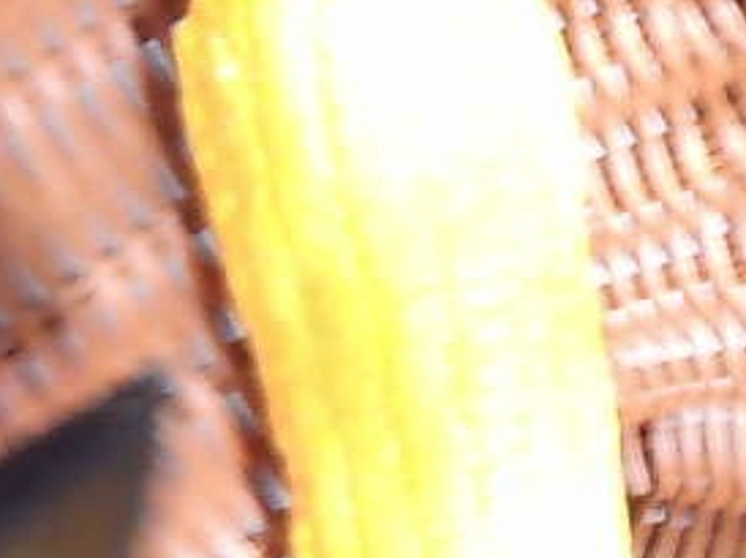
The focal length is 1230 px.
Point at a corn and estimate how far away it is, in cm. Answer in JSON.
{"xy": [379, 85], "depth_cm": 16.6}
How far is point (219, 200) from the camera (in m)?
0.18
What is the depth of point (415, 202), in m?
0.17
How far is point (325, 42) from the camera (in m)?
0.16
